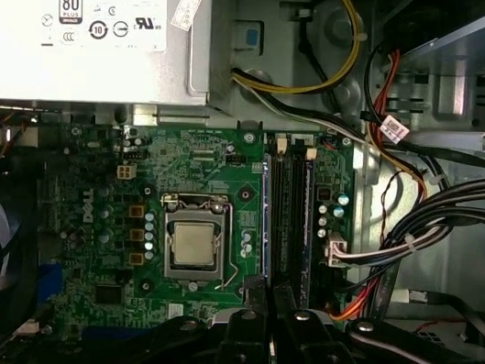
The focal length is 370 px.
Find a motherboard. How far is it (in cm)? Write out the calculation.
Location: (165, 215)
Opposite edges: (54, 231), (325, 239)
Size in pixels = sqrt((325 - 54)**2 + (239 - 231)**2) = 271 px
Actual size ~ 20.8 cm
Depth = focal length * actual size / size in pixels = 370 * 20.8 / 271 = 28.4 cm
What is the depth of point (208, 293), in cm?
27.9
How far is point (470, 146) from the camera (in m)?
0.150
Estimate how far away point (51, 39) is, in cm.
13.3
